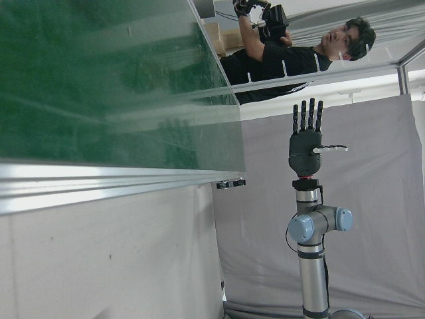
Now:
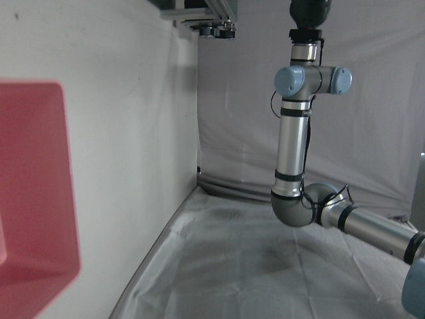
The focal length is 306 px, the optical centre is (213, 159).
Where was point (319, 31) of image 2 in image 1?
[317, 180]
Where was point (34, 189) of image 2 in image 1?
out of view
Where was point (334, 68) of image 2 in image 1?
[335, 208]
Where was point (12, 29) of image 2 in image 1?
[108, 267]
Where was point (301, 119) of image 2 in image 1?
[318, 260]
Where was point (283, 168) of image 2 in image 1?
[310, 306]
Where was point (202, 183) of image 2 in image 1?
[229, 310]
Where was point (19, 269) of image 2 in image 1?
out of view
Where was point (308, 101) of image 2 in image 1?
[320, 243]
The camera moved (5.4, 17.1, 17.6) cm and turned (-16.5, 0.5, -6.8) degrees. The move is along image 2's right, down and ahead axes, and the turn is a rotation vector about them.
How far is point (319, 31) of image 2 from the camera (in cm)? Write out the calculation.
In image 1: (317, 180)
Lens distortion: small
With the camera's turn undone = (317, 180) rotated by (16.5, -0.5, 6.8) degrees = (318, 103)
Disparity in y = 103 - 31 = 72 px
Pixels from centre = 103 - 159 = -56 px
Depth = (focal length * move down - pixels from centre * move ahead) / disparity = (306 * 17.1 - (-56) * 17.6) / 72 = (5232.6 - (-985.6)) / 72 = 6218.2 / 72 = 86.4 cm
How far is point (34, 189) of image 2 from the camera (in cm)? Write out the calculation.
In image 1: out of view, so can't triangulate
Depth by eye: about 36.6 cm
